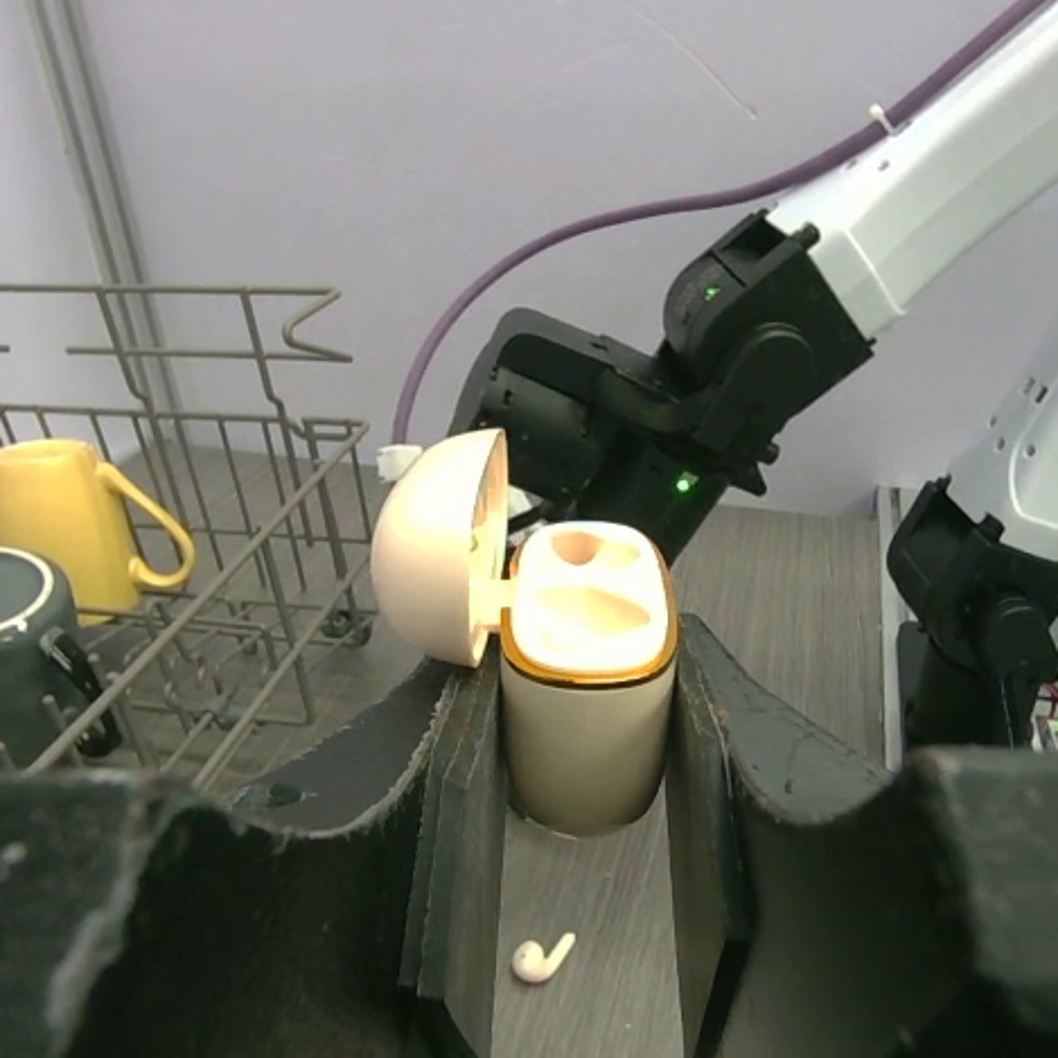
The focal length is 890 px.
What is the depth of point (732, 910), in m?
0.066
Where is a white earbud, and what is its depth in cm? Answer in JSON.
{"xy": [531, 966], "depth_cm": 38.3}
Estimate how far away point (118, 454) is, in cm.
87.9
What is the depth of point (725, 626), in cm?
61.4
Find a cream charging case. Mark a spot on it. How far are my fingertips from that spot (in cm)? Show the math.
Where the fingertips would meet: pixel (586, 630), depth ≈ 14.9 cm
Cream charging case: pixel (583, 612), depth ≈ 11.4 cm
Forward = object depth - fingertip depth = 11.4 - 14.9 = -3.5 cm
Right of the fingertips ≈ 0.0 cm
Down from the fingertips ≈ -0.7 cm
Distance = √(forward² + right² + down²) = √((-3.5)² + 0.0² + (-0.7)²) = 3.6 cm
